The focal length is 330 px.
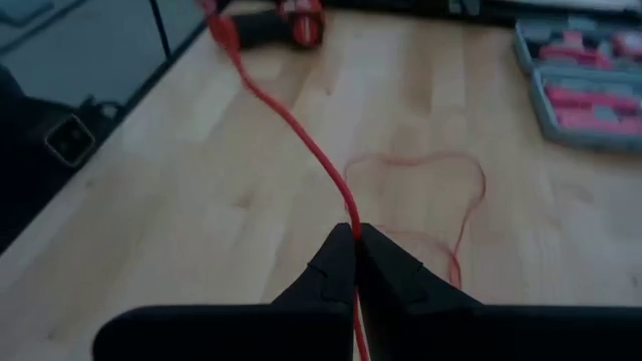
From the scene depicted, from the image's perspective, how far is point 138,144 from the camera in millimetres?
378

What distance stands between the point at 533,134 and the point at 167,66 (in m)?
0.500

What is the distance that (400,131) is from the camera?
1.282 feet

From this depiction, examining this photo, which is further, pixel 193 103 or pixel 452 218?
pixel 193 103

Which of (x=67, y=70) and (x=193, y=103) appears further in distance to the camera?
(x=67, y=70)

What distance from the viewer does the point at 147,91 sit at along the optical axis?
0.437 meters

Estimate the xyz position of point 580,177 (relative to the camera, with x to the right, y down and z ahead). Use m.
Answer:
(0.276, -0.004, 0.348)

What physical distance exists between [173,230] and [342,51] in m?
0.352

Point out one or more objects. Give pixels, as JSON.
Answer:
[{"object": "red wire", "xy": [353, 215]}]

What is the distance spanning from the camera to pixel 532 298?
10.62 inches

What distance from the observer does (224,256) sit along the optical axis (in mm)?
293

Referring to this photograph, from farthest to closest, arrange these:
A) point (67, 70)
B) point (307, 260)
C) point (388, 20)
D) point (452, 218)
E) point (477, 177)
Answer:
point (67, 70) → point (388, 20) → point (477, 177) → point (452, 218) → point (307, 260)

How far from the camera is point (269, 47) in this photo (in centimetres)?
50.3

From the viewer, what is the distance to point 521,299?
27.0 centimetres

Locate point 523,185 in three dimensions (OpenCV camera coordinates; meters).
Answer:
(0.210, 0.003, 0.342)

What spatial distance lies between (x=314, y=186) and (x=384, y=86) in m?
0.192

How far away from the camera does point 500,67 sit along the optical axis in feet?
1.544

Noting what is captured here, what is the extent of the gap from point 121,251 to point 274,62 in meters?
0.321
